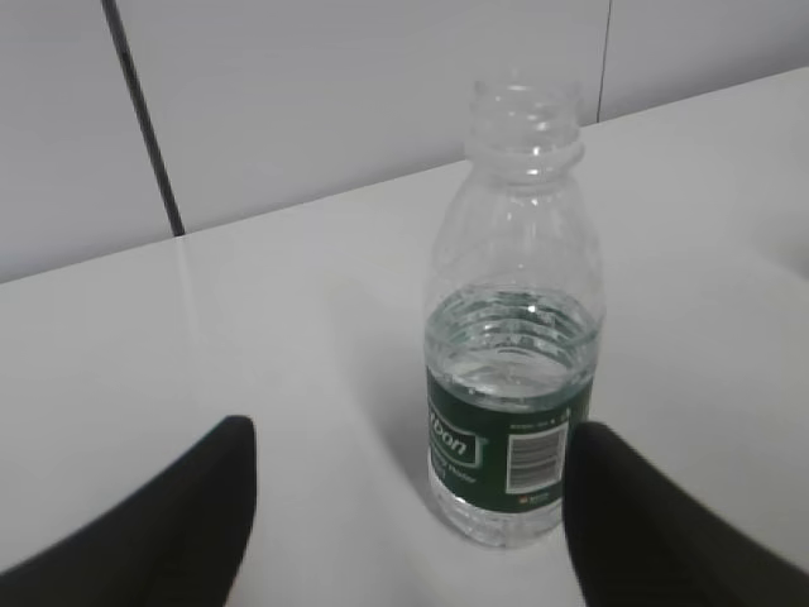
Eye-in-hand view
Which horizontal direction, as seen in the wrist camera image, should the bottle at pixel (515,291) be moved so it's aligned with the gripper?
left
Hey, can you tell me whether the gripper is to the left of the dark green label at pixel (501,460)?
yes
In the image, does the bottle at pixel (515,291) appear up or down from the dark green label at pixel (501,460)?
up
